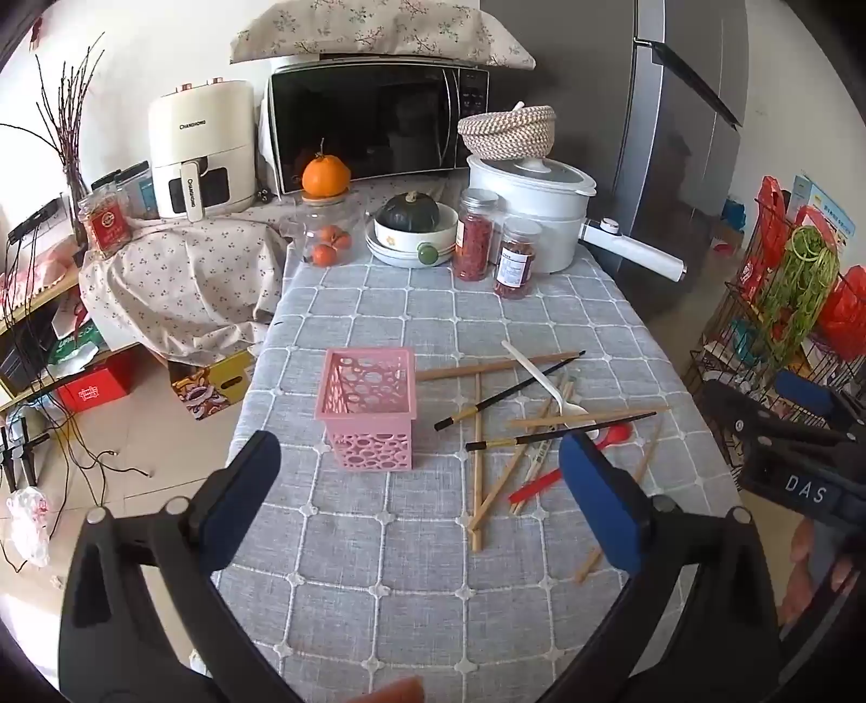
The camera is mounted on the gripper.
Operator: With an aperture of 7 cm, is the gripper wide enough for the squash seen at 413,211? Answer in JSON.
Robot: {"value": false}
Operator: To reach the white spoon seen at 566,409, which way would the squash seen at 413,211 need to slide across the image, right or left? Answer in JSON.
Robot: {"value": "right"}
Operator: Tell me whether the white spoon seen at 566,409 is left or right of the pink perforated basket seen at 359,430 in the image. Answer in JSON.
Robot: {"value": "right"}
